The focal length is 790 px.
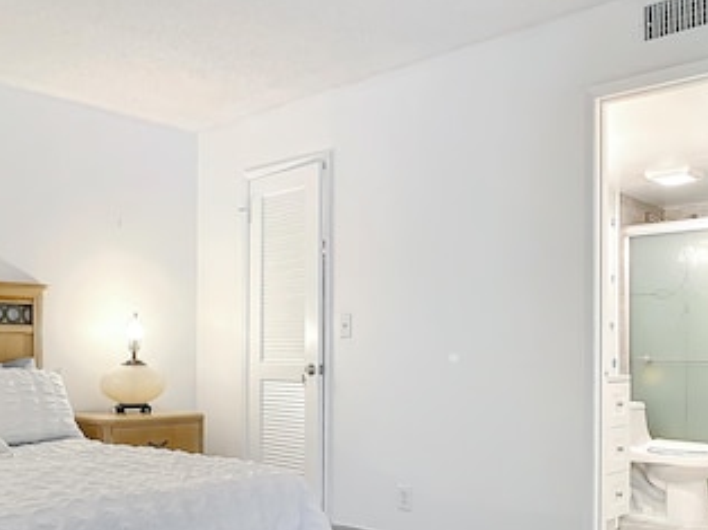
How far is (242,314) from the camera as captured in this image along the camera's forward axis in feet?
16.6

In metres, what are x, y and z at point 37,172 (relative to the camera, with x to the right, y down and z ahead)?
(-1.84, -0.53, 4.54)

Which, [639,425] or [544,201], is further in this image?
[639,425]

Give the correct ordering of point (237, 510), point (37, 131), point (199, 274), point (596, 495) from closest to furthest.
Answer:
point (237, 510)
point (596, 495)
point (37, 131)
point (199, 274)

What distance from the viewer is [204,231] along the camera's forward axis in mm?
5366

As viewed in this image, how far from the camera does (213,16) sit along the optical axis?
3.60 metres

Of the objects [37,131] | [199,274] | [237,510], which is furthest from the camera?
[199,274]

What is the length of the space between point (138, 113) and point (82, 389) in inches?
68.8

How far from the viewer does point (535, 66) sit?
3.84m

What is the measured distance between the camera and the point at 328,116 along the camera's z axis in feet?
15.3

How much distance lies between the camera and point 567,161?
3689mm

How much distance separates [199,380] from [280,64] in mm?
2210

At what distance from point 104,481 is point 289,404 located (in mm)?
2165

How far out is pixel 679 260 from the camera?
20.3 feet

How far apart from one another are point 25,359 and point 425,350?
2122 millimetres

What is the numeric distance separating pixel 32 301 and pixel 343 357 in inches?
70.1

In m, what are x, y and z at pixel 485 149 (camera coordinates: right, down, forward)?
(0.62, -0.54, 3.97)

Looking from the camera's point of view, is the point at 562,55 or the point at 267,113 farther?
the point at 267,113

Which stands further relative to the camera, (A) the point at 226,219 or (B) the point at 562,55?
(A) the point at 226,219

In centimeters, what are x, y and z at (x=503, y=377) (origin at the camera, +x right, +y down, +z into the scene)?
(70, 54, 377)

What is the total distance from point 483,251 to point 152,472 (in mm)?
1942

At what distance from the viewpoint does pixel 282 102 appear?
486 centimetres

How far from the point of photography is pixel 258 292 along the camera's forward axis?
496 centimetres
